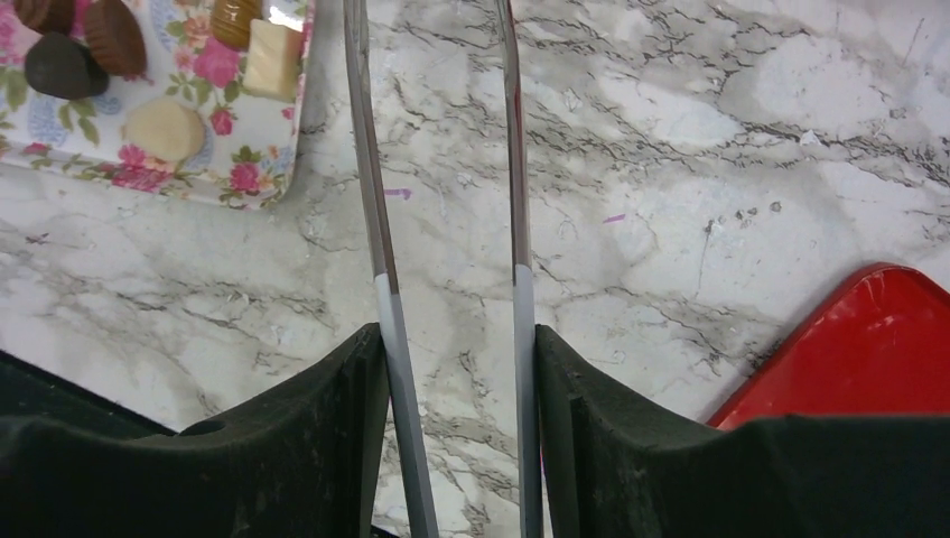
Name the horizontal side of the gripper, as seen in the picture, where the pink floral tray seen at <61, 135> is. -> left
To avoid the chocolate seen at <64, 72>, does the gripper go right or left? -> right
If we drive the gripper forward 6 centimeters, do the fingertips stop short of the point where they'd be even with the pink floral tray seen at <61, 135>? Yes or no? -> Yes.
